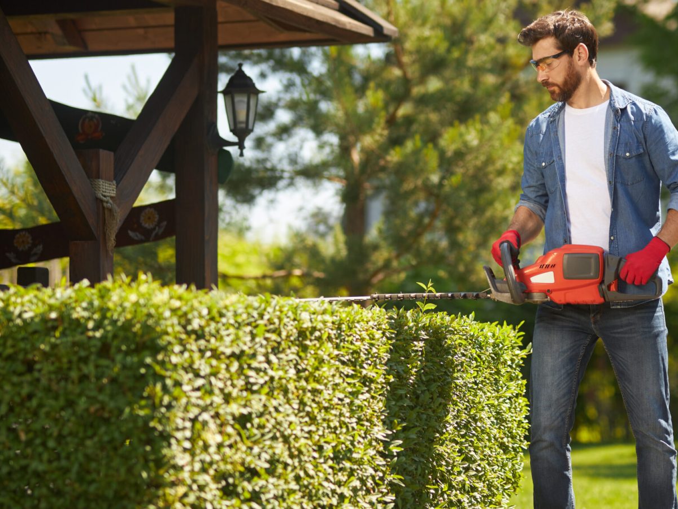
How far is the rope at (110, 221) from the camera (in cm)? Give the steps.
Edge pixels: (94, 178), (112, 252)
True size ~ 38.9 cm
Size in the image = sqrt((112 - 94)**2 + (252 - 178)**2) = 76 px
Focal length ~ 1180 px
Depth = focal length * true size / size in the image = 1180 * 38.9 / 76 = 604.0 cm
